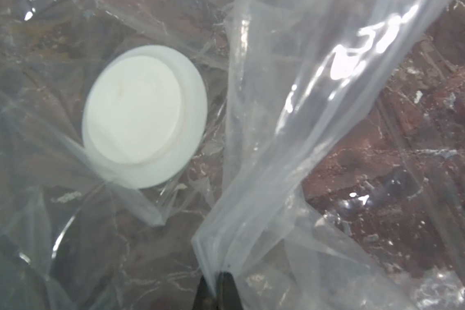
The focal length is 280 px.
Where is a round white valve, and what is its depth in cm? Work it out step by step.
Pixel: (149, 155)
Endpoints: (122, 183), (167, 47)
Size in pixels = √((167 - 122)² + (183 - 47)²) = 143 px
Real size ≈ 7.3 cm
Depth = focal length × real size / size in pixels = 280 × 7.3 / 143 = 14.3 cm
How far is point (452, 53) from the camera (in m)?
0.163
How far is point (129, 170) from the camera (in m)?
0.137
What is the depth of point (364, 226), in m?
0.135
